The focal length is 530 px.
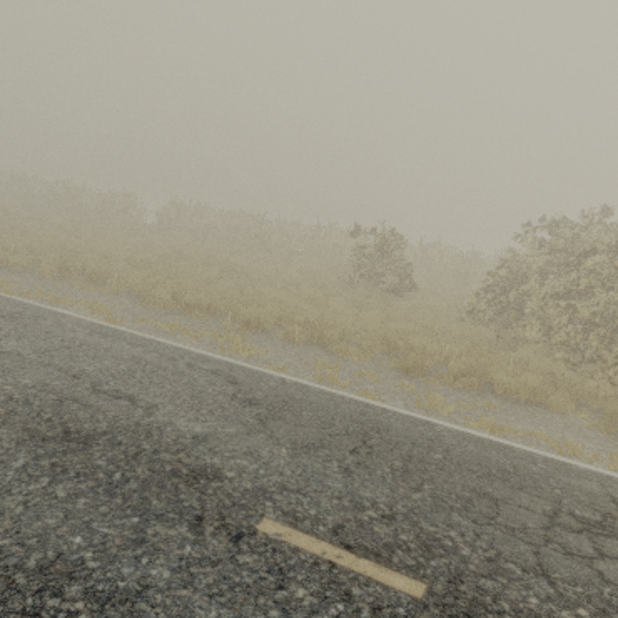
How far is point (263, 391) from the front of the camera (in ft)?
25.8

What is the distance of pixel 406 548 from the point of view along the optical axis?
457cm

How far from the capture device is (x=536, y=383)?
9043 mm

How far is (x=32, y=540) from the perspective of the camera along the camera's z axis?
4.30 meters

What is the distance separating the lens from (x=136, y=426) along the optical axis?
6264mm

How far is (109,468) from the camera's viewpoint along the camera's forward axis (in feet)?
17.6

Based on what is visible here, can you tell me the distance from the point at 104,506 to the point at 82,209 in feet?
84.5

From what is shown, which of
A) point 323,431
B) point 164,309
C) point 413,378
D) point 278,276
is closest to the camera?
point 323,431

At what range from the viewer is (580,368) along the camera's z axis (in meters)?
10.5

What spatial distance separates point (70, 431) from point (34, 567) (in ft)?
6.91

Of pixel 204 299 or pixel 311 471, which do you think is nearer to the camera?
pixel 311 471

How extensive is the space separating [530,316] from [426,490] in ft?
27.6

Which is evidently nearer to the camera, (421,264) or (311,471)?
(311,471)

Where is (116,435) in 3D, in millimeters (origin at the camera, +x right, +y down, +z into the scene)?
(-2075, 1380, 6020)

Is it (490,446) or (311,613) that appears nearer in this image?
(311,613)

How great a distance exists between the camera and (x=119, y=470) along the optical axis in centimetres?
534

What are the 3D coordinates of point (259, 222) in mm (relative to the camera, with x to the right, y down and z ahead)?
(-2026, -3693, 23329)

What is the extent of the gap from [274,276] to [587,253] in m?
9.56

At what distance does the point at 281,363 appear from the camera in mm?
9834

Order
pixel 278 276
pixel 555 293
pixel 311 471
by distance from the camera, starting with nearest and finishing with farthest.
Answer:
1. pixel 311 471
2. pixel 555 293
3. pixel 278 276

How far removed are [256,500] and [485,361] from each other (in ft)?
20.1
